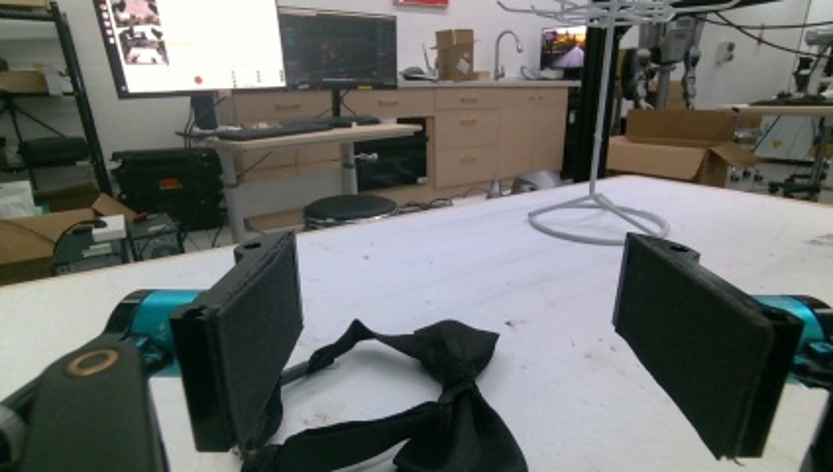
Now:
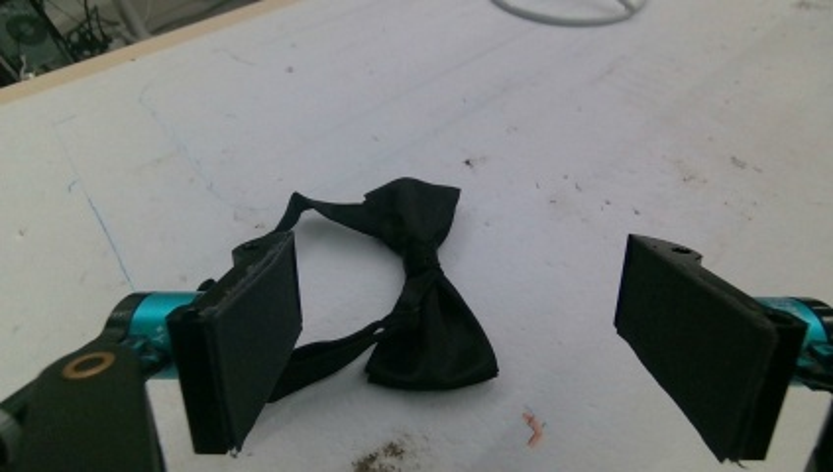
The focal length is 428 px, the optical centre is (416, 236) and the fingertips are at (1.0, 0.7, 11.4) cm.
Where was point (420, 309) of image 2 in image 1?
[453, 409]
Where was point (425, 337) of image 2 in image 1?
[455, 438]
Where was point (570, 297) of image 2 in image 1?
[608, 432]
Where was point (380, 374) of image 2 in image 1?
[407, 467]
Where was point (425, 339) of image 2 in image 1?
[455, 439]
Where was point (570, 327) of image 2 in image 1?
[609, 457]
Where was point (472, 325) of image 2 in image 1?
[503, 433]
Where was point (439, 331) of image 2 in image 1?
[470, 434]
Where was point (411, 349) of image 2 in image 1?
[441, 448]
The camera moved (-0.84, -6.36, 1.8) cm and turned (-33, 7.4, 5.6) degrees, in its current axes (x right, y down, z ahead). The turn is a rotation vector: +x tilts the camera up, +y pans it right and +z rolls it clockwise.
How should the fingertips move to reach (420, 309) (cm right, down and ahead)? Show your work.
Same point in image 1: (453, 409)
Lens distortion: small
Corrected for the turn = (453, 409) rotated by (33, -7.4, -5.6) degrees = (399, 151)
Shift in y = 151 - 309 = -158 px
Pixels from centre = 151 - 236 = -85 px
Depth = (focal length * move down - pixels from centre * move ahead) / shift = (428 * (-6.36) - (-85) * 1.8) / (-158) = (-2722.08 - (-153)) / (-158) = -2569.08 / (-158) = 16.3 cm
Right of the camera = (x - centre x) * depth / focal length = (420 - 416) * 16.3 / 428 = 0.2 cm
Down from the camera = (y - centre y) * depth / focal length = (309 - 236) * 16.3 / 428 = 2.8 cm
Offset = (right, down, depth) - fingertips = (0.2, 2.8, 16.3) - (1.0, 0.7, 11.4) = (-0.8, 2.1, 4.9) cm
Would the fingertips close on that exact spot? no
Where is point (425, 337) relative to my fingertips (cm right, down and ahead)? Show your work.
Same point in image 1: (455, 438)
Lens distortion: small
Corrected for the turn = (455, 438) rotated by (33, -7.4, -5.6) degrees = (403, 176)
Shift in y = 176 - 337 = -161 px
Pixels from centre = 176 - 236 = -60 px
Depth = (focal length * move down - pixels from centre * move ahead) / shift = (428 * (-6.36) - (-60) * 1.8) / (-161) = (-2722.08 - (-108)) / (-161) = -2614.08 / (-161) = 16.2 cm
Right of the camera = (x - centre x) * depth / focal length = (425 - 416) * 16.2 / 428 = 0.3 cm
Down from the camera = (y - centre y) * depth / focal length = (337 - 236) * 16.2 / 428 = 3.8 cm
Offset = (right, down, depth) - fingertips = (0.3, 3.8, 16.2) - (1.0, 0.7, 11.4) = (-0.7, 3.1, 4.8) cm
Would the fingertips close on that exact spot? no
